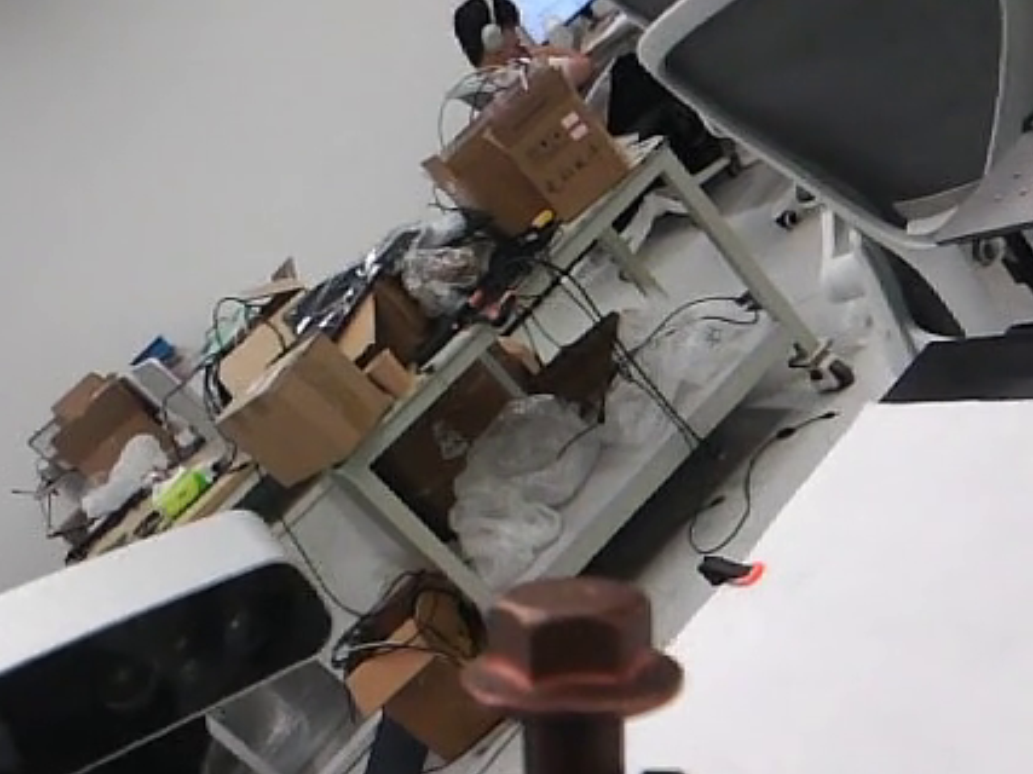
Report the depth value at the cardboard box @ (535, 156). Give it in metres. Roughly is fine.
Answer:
2.17 m
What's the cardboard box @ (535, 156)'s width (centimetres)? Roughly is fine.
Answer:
28 cm
